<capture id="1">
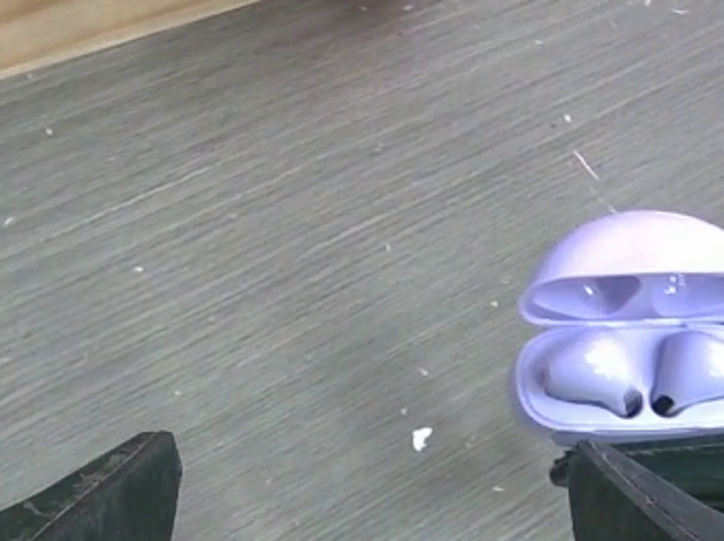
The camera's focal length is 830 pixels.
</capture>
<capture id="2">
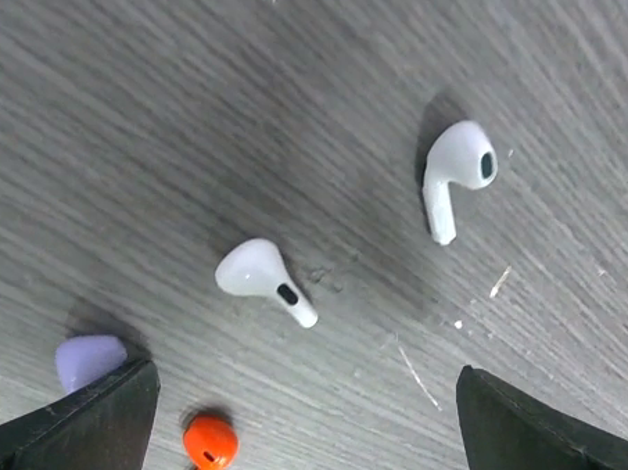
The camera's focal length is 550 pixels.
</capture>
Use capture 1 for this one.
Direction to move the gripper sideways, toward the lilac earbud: right.
